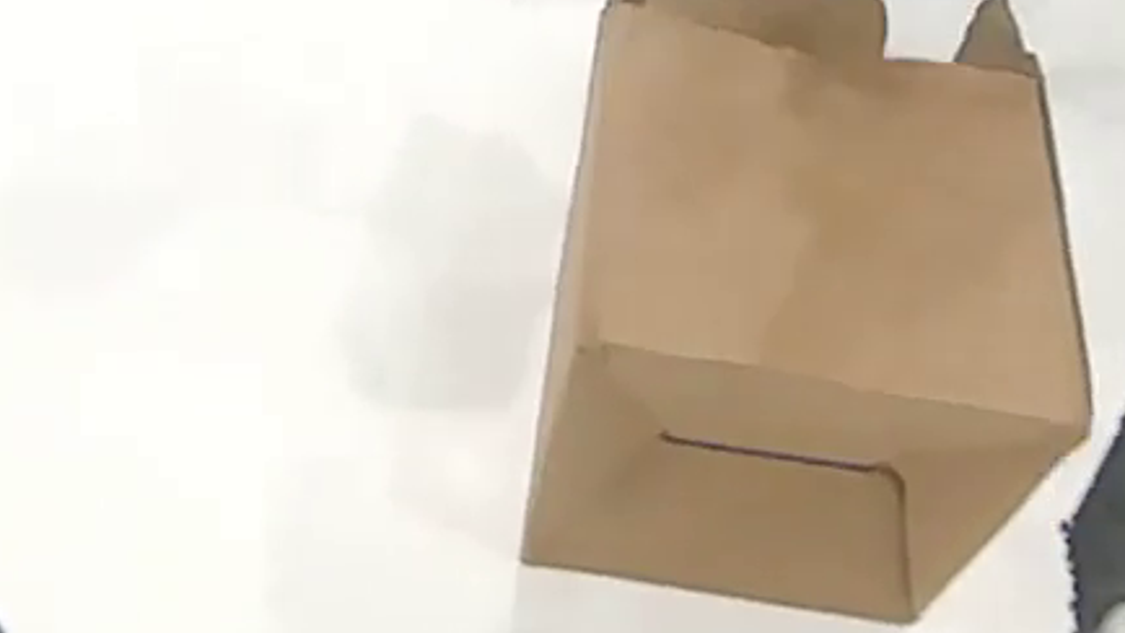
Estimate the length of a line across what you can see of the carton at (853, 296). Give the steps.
Real size ≈ 8.4 cm
Edges: (563, 252), (1083, 332)
Size in pixels = sqrt((1083 - 563)^2 + (332 - 252)^2) = 526 px
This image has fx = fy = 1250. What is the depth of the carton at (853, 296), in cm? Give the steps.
Depth = focal length * real size / size in pixels = 1250 * 8.4 / 526 = 20.0 cm
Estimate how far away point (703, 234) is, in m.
0.198
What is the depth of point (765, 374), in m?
0.187
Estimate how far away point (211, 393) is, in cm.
26.4
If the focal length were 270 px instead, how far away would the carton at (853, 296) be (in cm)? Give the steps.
Depth = focal length * real size / size in pixels = 270 * 8.4 / 526 = 4.3 cm
